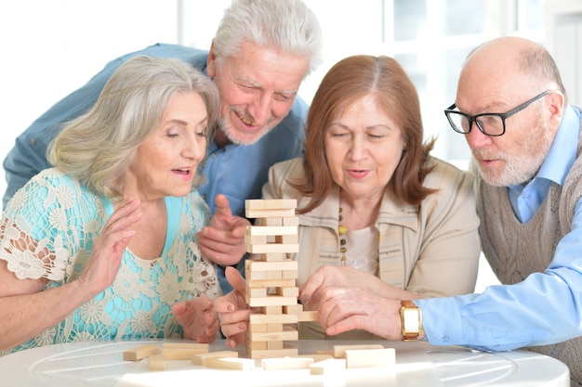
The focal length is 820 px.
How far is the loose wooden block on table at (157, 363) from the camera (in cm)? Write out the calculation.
Edges: (147, 363), (166, 363)
True size ≈ 4.8 cm
Size in the image = 166 − 147 = 19 px
Distance = focal length × true size / size in the image = 820 × 4.8 / 19 = 207.2 cm
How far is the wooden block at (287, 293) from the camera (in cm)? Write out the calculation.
Edges: (276, 289), (298, 293)
True size ≈ 6.0 cm
Size in the image = √((298 − 276)² + (293 − 289)²) = 22 px
Distance = focal length × true size / size in the image = 820 × 6.0 / 22 = 223.6 cm
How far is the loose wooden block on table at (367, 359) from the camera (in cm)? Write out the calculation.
Edges: (345, 359), (395, 357)
True size ≈ 12.7 cm
Size in the image = √((395 − 345)² + (359 − 357)²) = 50 px
Distance = focal length × true size / size in the image = 820 × 12.7 / 50 = 208.3 cm
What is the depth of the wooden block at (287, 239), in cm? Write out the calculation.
Edges: (274, 239), (297, 239)
True size ≈ 6.1 cm
Size in the image = 297 − 274 = 23 px
Distance = focal length × true size / size in the image = 820 × 6.1 / 23 = 217.5 cm
